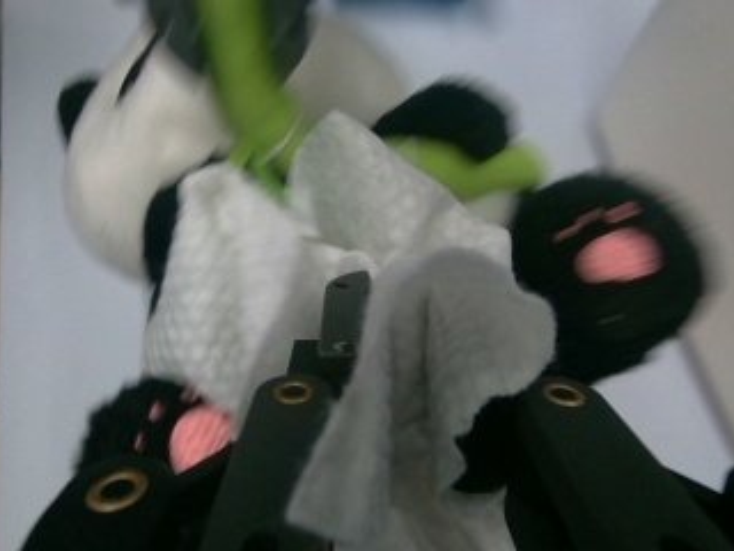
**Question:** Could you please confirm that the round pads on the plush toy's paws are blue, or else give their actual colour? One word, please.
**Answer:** Pink

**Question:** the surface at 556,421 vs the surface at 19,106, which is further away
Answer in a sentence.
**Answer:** The surface at 19,106 is further.

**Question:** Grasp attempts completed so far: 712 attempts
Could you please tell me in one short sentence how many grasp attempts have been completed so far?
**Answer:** So far, 712 grasp attempts have been completed.

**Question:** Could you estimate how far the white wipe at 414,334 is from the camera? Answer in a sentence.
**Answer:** That's 8.3cm.

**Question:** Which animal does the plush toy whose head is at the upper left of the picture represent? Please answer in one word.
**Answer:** Panda

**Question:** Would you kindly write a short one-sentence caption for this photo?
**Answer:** A robot gripper holds a crumpled white wipe in front of a plush panda.

